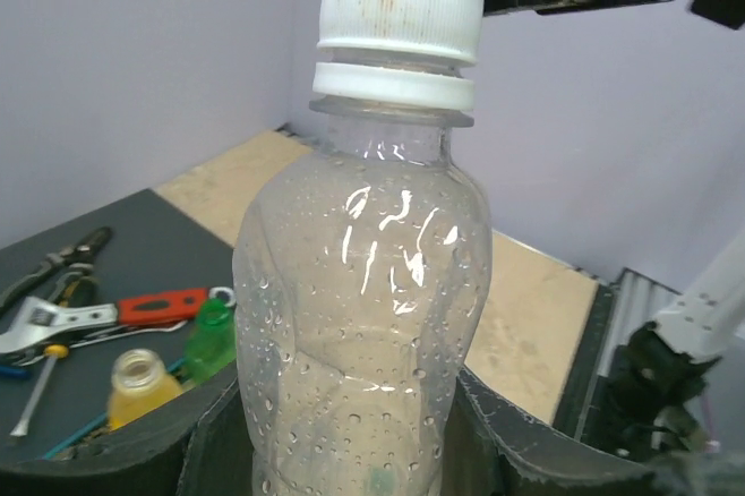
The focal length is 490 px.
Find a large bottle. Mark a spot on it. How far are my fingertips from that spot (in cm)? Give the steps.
Where the fingertips would meet: at (354, 354), depth ≈ 14.8 cm
Large bottle: at (364, 257), depth ≈ 8.4 cm
Forward = object depth - fingertip depth = 8.4 - 14.8 = -6.4 cm
Right of the fingertips ≈ 0.5 cm
Down from the fingertips ≈ -2.7 cm
Distance = √(forward² + right² + down²) = √((-6.4)² + 0.5² + (-2.7)²) = 7.0 cm
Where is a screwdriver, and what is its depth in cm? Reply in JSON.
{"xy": [74, 293], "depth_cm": 54.6}
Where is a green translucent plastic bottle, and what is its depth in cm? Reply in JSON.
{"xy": [211, 345], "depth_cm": 46.3}
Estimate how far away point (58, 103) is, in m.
0.603
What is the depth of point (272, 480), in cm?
9.9
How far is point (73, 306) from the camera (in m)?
0.532
